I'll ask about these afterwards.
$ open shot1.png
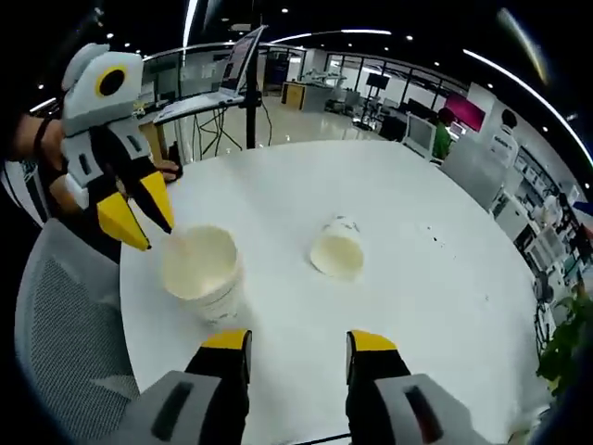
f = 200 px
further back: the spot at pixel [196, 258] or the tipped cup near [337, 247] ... The tipped cup near [337, 247]
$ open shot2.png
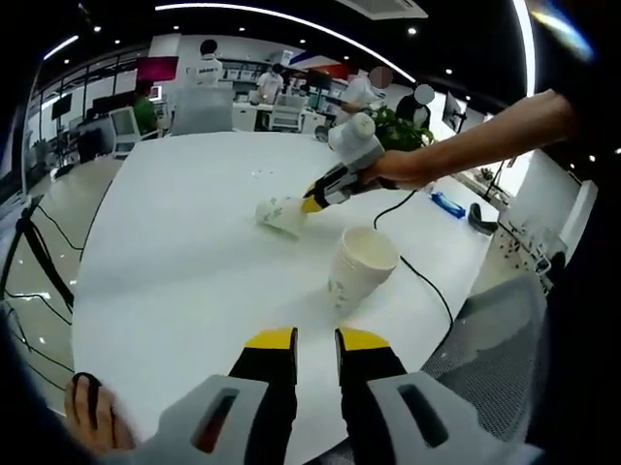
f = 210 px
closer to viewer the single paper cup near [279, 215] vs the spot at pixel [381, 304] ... The spot at pixel [381, 304]
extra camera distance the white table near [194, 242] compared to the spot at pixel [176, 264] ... 4.6 cm
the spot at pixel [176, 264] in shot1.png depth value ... 15.2 cm
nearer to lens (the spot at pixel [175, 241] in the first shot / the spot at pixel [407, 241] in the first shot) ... The spot at pixel [175, 241] in the first shot
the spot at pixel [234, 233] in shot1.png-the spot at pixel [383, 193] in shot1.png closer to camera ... The spot at pixel [234, 233] in shot1.png
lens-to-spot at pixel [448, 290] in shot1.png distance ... 27.8 cm
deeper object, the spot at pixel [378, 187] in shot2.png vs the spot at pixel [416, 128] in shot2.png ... The spot at pixel [416, 128] in shot2.png
